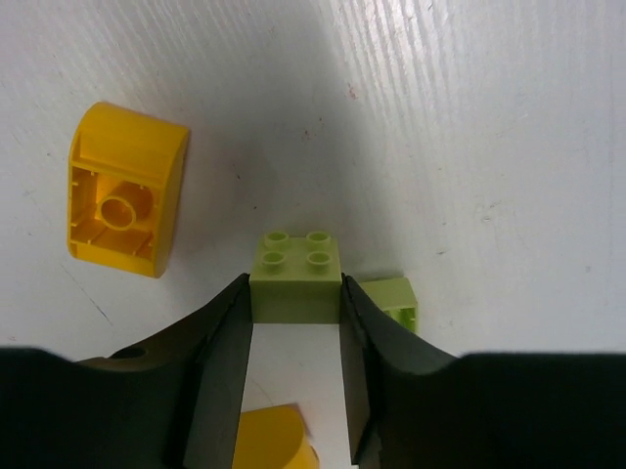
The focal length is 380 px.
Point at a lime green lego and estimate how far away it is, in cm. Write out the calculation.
Pixel: (296, 271)
Edges: (249, 277), (340, 277)
Size in pixels = 340 - 249 = 91 px
Physical size ≈ 3.2 cm
Depth = focal length × physical size / size in pixels = 380 × 3.2 / 91 = 13.4 cm
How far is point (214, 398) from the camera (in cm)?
8.6
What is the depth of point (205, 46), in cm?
12.7
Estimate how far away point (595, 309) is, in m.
0.183
